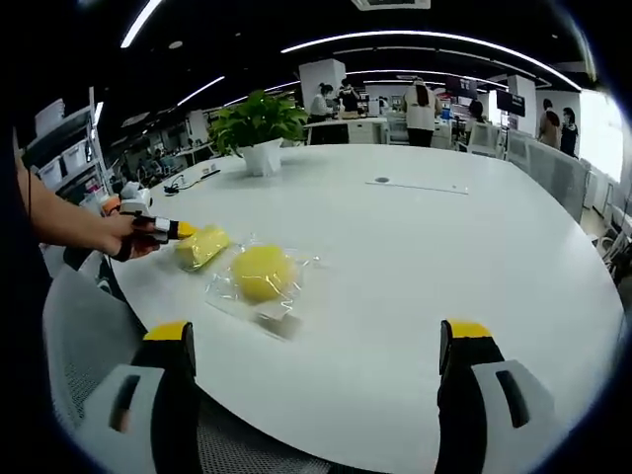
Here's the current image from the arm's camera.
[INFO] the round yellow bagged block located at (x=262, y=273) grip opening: 8.2 centimeters
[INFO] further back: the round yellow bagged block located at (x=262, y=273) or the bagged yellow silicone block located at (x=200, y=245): the bagged yellow silicone block
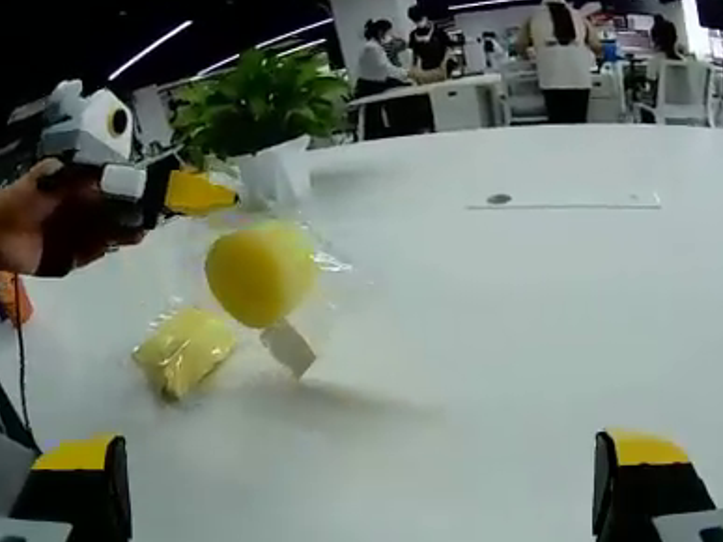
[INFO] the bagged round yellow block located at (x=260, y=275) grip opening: 7.5 centimeters
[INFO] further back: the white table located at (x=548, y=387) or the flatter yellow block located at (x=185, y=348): the flatter yellow block
